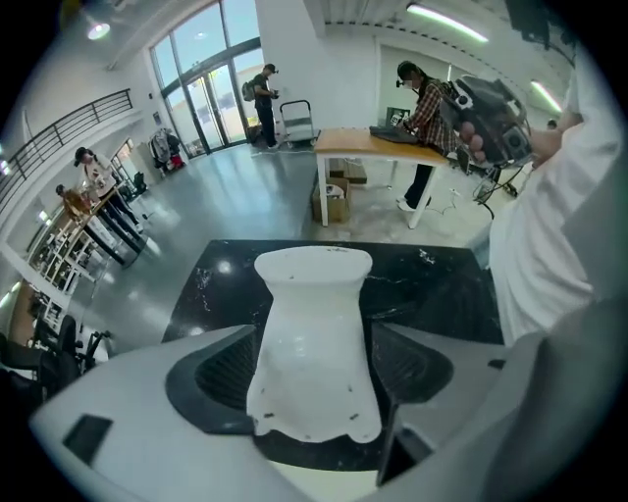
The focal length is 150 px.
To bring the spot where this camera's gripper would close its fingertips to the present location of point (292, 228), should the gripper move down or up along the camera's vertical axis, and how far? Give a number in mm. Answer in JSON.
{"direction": "up", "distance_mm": 242}

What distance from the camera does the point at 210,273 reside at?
21.9cm

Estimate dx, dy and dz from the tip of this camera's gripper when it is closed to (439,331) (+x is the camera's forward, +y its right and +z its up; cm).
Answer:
(2.7, 14.2, -4.4)

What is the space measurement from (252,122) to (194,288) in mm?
4875

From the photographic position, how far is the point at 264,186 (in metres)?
1.648

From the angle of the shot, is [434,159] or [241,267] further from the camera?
[434,159]

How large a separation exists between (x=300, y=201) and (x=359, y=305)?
4.326ft

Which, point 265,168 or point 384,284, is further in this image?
point 265,168

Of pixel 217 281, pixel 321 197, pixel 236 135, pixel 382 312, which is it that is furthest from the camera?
pixel 236 135

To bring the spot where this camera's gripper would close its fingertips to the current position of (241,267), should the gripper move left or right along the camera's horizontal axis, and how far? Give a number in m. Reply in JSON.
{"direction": "left", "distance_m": 0.127}

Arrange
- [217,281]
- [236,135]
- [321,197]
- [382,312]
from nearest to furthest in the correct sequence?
[382,312], [217,281], [321,197], [236,135]

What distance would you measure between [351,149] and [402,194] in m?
1.250

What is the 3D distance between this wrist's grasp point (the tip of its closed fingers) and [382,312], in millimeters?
93

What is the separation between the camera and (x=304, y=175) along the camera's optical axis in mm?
1702

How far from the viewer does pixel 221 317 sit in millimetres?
174

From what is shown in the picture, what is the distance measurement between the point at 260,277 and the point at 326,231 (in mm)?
1282

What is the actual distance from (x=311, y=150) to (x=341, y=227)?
176.3cm

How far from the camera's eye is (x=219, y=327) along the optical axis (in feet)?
0.541

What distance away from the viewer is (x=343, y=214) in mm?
1436

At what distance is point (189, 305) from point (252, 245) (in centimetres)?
14.5

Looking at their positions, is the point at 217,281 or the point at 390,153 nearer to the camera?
the point at 217,281

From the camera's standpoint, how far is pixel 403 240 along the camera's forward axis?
4.335ft

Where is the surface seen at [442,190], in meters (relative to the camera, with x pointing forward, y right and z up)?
(1.782, 1.942, 0.967)

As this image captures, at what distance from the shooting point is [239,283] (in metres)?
0.204

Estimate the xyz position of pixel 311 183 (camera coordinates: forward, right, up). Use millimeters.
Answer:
(1544, -54, 766)

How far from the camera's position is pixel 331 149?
35.33 inches

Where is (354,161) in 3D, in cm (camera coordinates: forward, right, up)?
(213.7, 62.1, 149.3)
